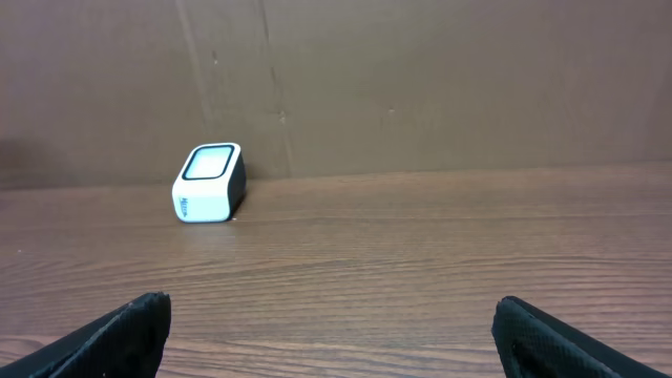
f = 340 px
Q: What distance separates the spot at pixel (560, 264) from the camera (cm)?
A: 35.8 centimeters
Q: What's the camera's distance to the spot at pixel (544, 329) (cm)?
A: 7.3 centimeters
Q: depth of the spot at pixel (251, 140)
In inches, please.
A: 24.8 inches
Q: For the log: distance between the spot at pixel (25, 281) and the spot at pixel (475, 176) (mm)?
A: 661 millimeters
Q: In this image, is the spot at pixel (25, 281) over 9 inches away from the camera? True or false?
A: True
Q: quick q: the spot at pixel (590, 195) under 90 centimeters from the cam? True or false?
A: True
